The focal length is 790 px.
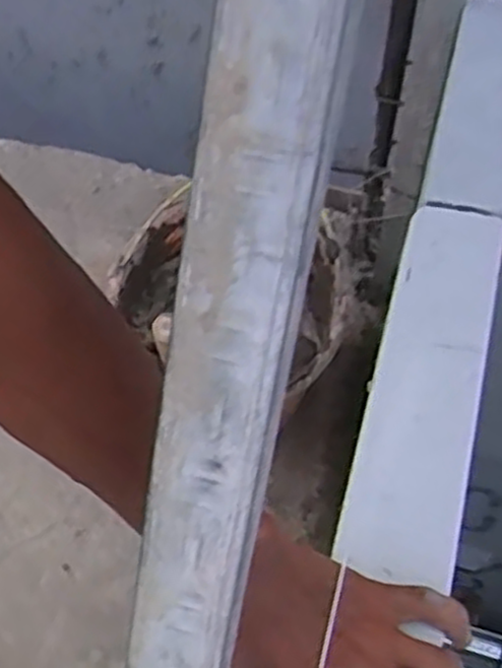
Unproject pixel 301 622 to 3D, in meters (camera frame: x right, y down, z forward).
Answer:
(0.027, 0.154, 0.413)

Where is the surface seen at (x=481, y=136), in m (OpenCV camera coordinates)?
(0.197, -0.169, 0.704)

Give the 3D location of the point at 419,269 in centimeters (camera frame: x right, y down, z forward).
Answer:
(12.8, -4.9, 61.6)

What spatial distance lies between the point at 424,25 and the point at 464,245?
0.345m

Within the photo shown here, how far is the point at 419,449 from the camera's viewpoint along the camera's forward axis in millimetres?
520

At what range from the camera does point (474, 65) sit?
75.8 cm

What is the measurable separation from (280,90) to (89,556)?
807 mm

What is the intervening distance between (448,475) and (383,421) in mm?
59

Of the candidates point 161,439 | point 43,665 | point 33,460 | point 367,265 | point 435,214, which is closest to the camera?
point 161,439

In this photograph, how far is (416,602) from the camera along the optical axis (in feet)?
1.430

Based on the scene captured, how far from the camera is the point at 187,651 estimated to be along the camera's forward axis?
0.261m

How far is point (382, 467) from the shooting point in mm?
519

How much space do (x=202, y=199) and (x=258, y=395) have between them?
2.28 inches

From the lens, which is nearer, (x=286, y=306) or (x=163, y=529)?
(x=286, y=306)

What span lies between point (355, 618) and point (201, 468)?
0.741 feet

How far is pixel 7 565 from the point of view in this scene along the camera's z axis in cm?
91.7

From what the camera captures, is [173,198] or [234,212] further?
[173,198]

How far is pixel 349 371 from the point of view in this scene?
1042 mm

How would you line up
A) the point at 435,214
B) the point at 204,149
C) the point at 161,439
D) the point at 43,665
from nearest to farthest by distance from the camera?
the point at 204,149 → the point at 161,439 → the point at 435,214 → the point at 43,665

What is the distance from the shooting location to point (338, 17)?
0.667ft

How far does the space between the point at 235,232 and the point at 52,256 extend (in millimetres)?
130

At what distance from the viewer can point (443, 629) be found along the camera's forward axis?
445 millimetres

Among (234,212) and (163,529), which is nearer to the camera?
(234,212)
